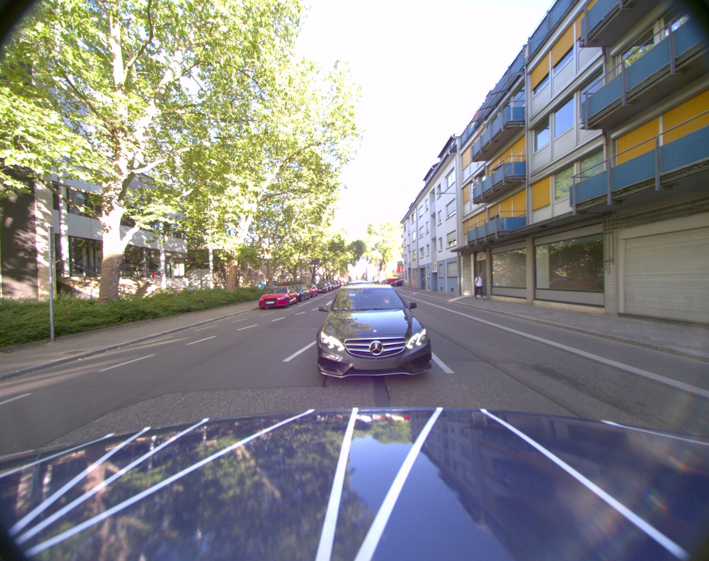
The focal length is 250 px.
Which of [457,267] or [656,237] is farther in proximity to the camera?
[457,267]

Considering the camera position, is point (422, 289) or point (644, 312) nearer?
point (644, 312)

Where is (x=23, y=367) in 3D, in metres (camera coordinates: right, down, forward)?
(-7.38, 1.86, 5.54)

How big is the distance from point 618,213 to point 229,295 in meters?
20.0

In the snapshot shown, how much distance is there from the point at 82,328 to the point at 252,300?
492 inches

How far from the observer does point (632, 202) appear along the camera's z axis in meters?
6.81

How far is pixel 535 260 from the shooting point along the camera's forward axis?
484 inches

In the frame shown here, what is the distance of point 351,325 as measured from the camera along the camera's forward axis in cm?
440

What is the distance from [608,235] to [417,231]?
28.7 metres

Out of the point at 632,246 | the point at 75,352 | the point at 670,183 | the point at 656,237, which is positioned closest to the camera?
the point at 670,183

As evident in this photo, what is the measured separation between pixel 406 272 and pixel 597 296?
120 ft

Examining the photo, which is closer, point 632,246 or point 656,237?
point 656,237

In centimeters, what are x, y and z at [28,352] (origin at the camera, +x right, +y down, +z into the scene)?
(-852, 181, 648)

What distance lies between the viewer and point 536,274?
12244 mm

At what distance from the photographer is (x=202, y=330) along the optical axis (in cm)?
980

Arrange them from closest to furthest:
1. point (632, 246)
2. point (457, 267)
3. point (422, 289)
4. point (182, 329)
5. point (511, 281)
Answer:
point (632, 246), point (182, 329), point (511, 281), point (457, 267), point (422, 289)

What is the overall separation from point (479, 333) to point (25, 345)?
12.6 m

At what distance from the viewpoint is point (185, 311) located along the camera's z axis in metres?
12.6

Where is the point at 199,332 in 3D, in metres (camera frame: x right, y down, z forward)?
(-5.89, 1.86, 9.39)

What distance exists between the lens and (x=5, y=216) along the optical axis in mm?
11860

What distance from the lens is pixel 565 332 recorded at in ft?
25.1

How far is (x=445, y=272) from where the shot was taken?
24989 millimetres

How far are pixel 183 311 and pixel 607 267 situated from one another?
1782 cm
